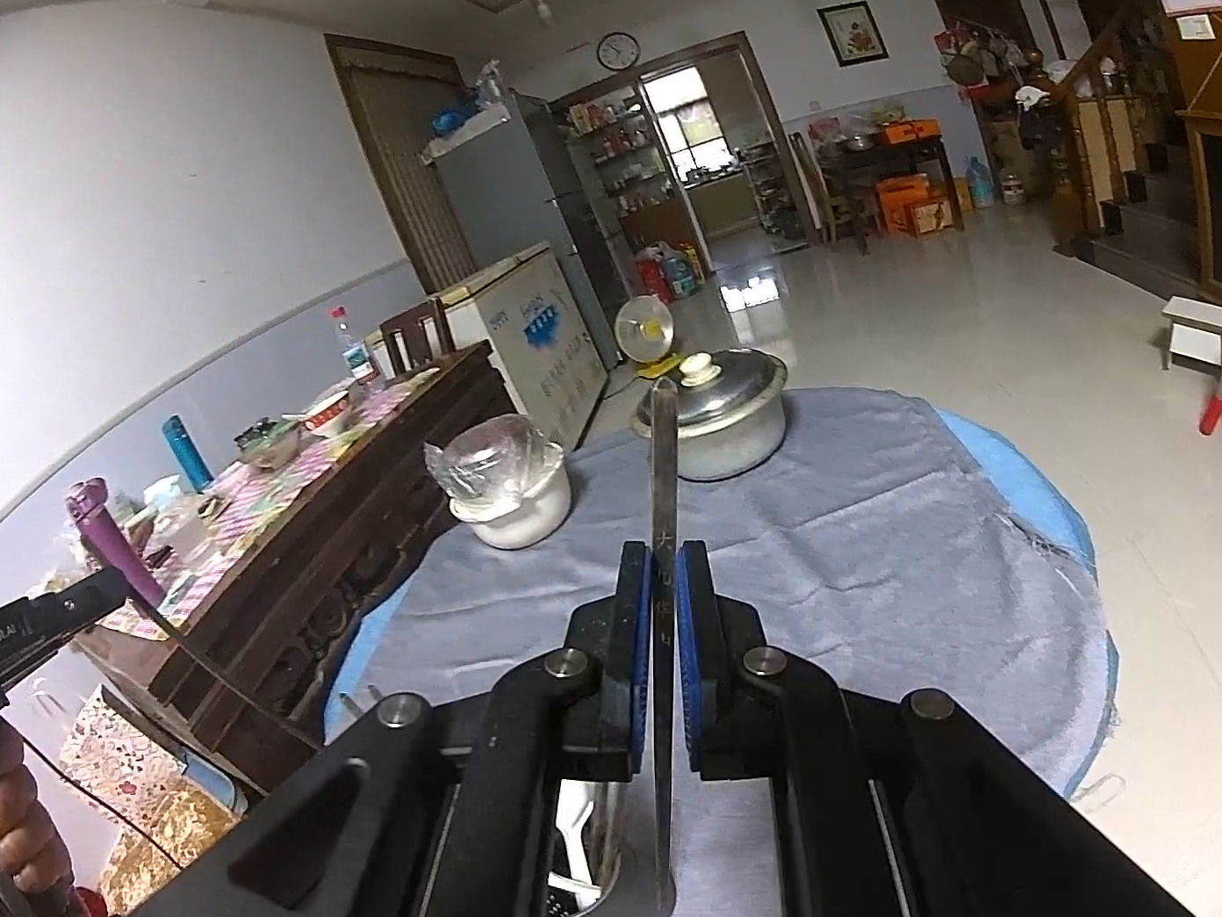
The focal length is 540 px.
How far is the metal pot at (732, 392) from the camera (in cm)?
73.6
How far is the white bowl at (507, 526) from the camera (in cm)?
77.7
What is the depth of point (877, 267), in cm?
334.5
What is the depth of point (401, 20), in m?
2.51
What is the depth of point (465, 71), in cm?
361.6
